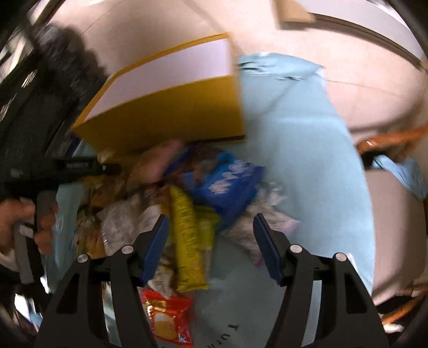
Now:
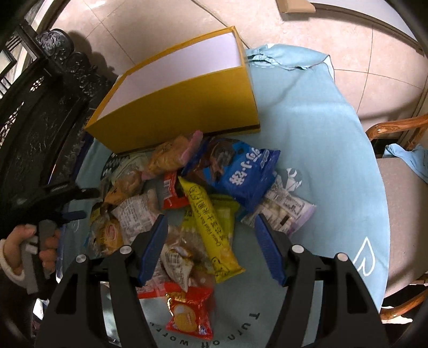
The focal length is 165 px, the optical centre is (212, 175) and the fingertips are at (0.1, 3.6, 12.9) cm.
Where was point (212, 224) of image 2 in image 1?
[189, 235]
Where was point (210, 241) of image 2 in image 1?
[184, 252]
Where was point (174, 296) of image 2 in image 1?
[154, 304]
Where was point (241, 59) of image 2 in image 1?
[231, 67]
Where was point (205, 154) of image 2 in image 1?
[187, 161]
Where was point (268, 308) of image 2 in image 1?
[246, 320]
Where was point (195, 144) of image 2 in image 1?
[179, 151]
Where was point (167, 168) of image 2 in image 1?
[150, 175]
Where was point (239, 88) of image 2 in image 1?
[225, 97]
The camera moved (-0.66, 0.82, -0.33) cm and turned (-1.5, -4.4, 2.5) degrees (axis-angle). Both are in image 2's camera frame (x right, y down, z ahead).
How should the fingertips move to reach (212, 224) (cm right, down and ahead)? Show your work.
Match in image 1: (189, 235)
Lens distortion: small
With the camera's turn undone = (189, 235) rotated by (1.5, 4.4, -2.5) degrees = (204, 230)
Shift in x = 204 - 212 = -8 px, too small to triangulate
Depth by eye: about 17.9 cm
Right of the camera: about 0.0 cm
Down from the camera: about 5.5 cm
Offset = (right, down, depth) - fingertips = (0.0, 5.5, 17.9) - (0.1, 3.6, 12.9) = (-0.1, 1.9, 5.0) cm
If I closed now, would that point be between the fingertips? no
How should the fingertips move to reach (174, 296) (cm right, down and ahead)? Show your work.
Match in image 1: (154, 304)
Lens distortion: too large to triangulate
Depth by eye: about 15.9 cm
Right of the camera: about -4.7 cm
Down from the camera: about 14.9 cm
Offset = (right, down, depth) - fingertips = (-4.7, 14.9, 15.9) - (0.1, 3.6, 12.9) = (-4.8, 11.3, 3.0) cm
If I closed now, would that point be between the fingertips? no
